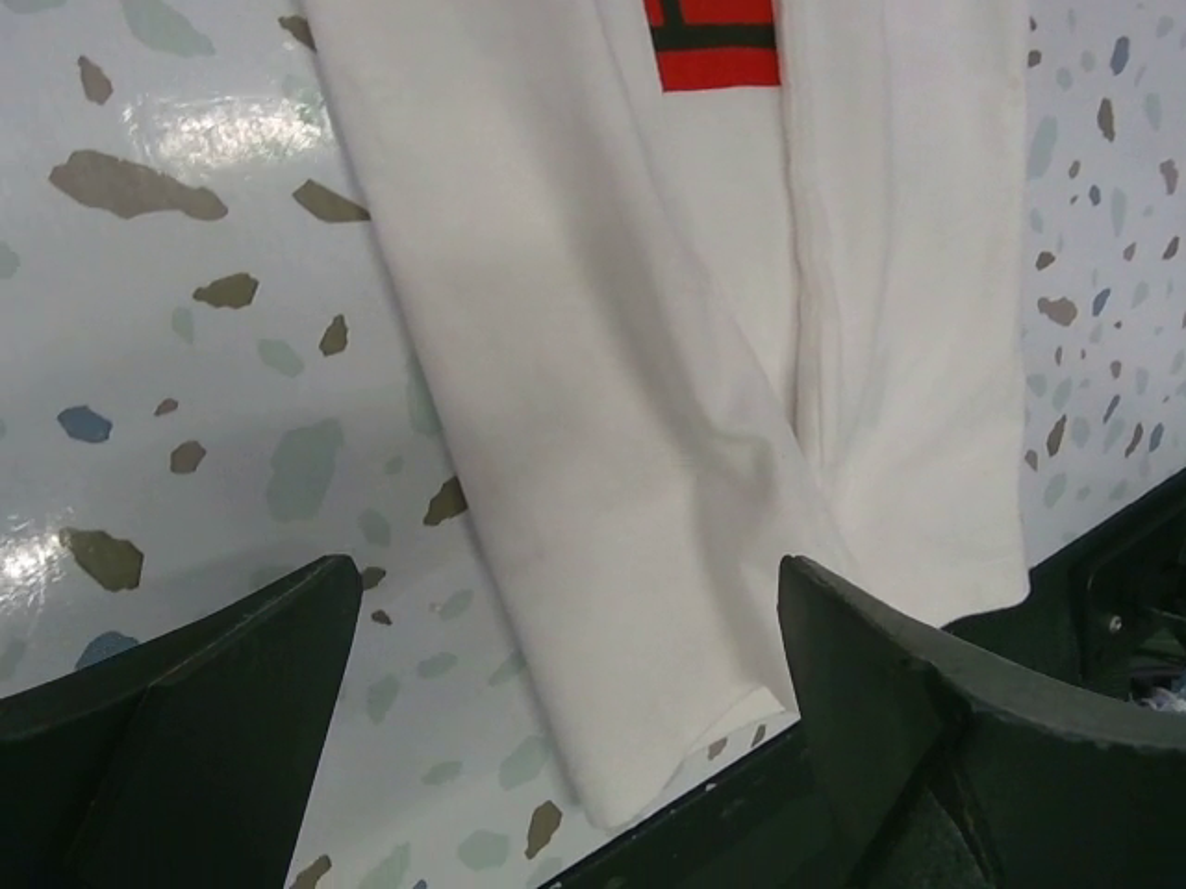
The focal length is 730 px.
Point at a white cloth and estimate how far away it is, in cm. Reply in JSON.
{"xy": [616, 362], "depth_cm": 21.6}
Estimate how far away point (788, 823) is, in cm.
29.2
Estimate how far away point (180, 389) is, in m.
0.16
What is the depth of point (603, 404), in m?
0.22
